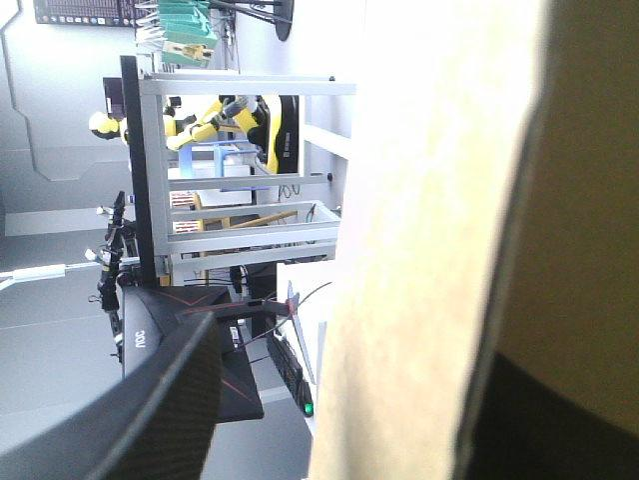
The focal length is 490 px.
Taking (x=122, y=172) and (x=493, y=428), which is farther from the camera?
(x=122, y=172)

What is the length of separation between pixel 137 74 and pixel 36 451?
69.52 inches

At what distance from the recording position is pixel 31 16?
5042 mm

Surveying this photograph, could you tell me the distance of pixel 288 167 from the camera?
3.525m

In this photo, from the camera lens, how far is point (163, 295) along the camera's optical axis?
2.064m

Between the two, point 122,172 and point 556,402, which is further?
point 122,172

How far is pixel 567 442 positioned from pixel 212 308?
193.9 cm

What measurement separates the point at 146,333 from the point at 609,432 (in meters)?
2.000

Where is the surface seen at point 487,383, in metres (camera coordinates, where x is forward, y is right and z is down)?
(0.083, 0.029, 0.028)

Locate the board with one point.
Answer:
(429, 251)

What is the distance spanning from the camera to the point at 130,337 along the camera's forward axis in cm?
188.5

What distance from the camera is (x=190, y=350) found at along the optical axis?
0.313 ft

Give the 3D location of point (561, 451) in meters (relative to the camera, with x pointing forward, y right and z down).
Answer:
(0.064, 0.031, 0.030)

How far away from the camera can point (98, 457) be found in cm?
6.3

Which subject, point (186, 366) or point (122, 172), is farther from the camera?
point (122, 172)

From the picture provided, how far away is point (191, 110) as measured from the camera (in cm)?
397.5

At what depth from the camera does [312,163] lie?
3.339m

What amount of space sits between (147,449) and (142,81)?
181.9 centimetres
